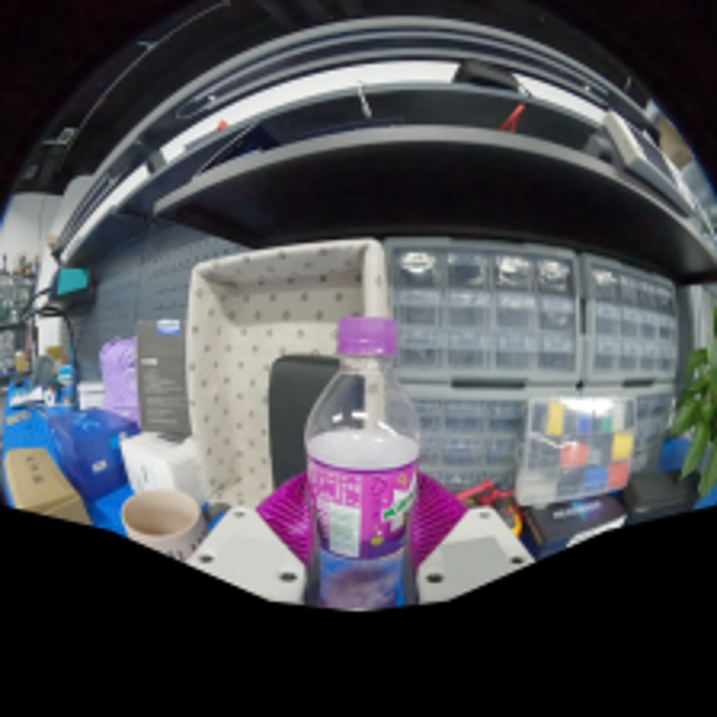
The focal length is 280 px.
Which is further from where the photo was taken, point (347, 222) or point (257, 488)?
point (347, 222)

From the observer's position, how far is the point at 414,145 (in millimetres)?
200

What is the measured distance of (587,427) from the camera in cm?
24.8

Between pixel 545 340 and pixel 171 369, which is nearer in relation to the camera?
pixel 545 340

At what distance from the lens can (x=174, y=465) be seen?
285mm

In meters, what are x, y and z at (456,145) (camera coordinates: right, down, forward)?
(0.089, -0.194, 0.189)

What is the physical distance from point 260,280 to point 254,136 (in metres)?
0.25

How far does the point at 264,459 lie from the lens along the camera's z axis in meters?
0.39

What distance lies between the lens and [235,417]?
1.291 feet

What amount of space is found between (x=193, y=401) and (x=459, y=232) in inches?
19.97

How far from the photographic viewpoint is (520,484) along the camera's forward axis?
26.1 cm

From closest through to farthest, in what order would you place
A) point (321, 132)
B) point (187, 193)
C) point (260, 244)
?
point (187, 193) → point (321, 132) → point (260, 244)

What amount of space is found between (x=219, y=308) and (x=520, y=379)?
41.3 centimetres

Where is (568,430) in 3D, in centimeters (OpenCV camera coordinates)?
(24.9, 8.7, 25.6)

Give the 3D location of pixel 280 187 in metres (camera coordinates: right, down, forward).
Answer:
(-0.100, -0.213, 0.294)

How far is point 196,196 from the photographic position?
10.50 inches

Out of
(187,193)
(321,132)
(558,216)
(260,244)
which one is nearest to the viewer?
(187,193)

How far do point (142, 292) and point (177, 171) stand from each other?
1.516 feet

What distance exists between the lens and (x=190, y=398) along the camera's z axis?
0.32 metres

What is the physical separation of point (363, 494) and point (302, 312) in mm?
286

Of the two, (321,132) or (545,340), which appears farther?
(321,132)

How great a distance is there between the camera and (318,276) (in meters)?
0.34

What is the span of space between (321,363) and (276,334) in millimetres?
119
